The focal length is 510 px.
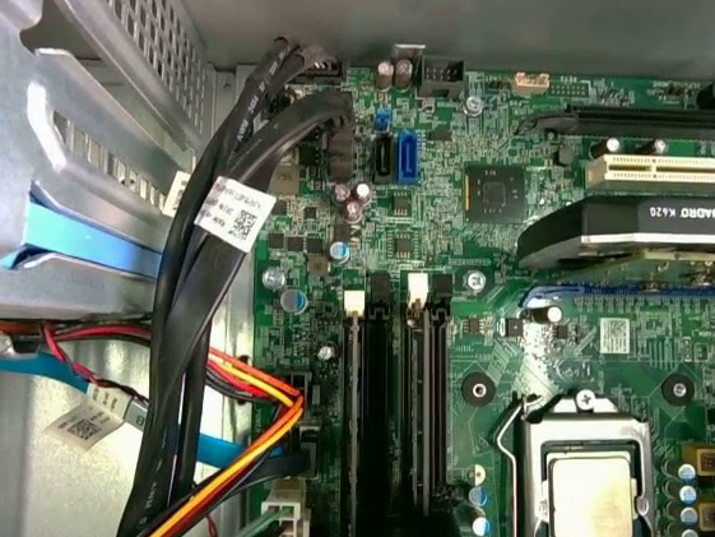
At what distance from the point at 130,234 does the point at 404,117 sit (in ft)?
0.357

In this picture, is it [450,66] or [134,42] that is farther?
[450,66]

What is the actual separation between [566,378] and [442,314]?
0.055 meters

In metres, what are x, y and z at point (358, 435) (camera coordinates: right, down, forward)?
(0.000, 0.055, 0.164)

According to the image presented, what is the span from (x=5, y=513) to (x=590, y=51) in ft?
0.894

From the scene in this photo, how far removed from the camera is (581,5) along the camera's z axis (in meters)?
0.157

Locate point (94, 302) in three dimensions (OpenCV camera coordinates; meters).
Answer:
(-0.054, 0.007, 0.104)

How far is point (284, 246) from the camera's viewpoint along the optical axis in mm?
180

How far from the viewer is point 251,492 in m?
0.174

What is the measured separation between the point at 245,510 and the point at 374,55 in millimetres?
170

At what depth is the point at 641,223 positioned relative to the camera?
11.6 cm

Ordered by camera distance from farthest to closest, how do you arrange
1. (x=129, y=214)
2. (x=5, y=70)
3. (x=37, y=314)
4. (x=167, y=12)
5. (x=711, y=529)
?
(x=711, y=529), (x=167, y=12), (x=129, y=214), (x=37, y=314), (x=5, y=70)

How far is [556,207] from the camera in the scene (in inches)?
7.34

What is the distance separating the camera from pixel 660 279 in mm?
150

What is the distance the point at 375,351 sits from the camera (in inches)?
6.70

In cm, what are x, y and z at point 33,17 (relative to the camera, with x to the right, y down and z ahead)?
(-4.9, -3.8, 7.7)

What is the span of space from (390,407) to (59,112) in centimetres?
12.9

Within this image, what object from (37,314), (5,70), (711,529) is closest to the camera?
(5,70)

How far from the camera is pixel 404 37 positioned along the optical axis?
0.577ft

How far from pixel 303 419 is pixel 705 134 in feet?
0.596

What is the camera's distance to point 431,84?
0.589ft

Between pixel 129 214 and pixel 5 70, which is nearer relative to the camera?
pixel 5 70

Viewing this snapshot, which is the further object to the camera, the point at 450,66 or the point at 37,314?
the point at 450,66
